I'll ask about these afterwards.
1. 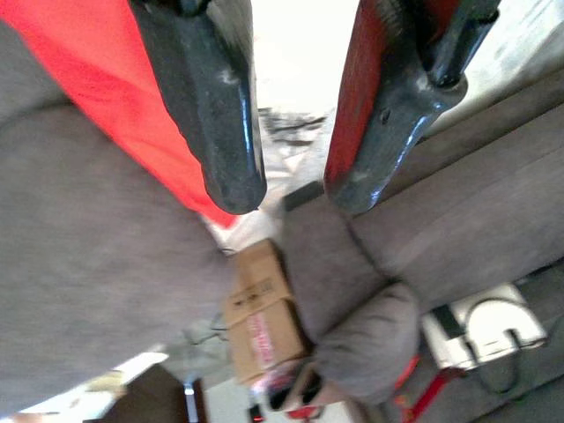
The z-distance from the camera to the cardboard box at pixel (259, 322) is 109.1 cm.
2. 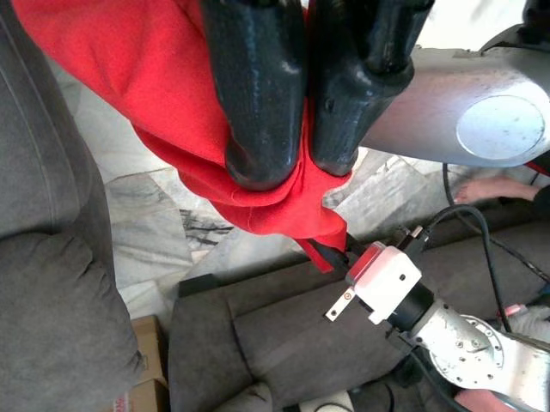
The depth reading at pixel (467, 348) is 25.6 cm.
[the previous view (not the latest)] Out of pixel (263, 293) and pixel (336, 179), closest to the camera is pixel (336, 179).
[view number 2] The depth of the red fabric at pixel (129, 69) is 8.7 cm.
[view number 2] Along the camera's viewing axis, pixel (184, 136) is 9.2 cm out.
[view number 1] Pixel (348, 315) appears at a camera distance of 84.1 cm.
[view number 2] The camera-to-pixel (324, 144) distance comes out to 7.1 cm.
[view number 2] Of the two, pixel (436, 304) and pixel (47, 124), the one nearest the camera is pixel (436, 304).
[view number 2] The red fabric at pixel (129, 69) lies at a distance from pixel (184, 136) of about 2.2 cm.
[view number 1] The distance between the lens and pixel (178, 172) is 32.1 cm.
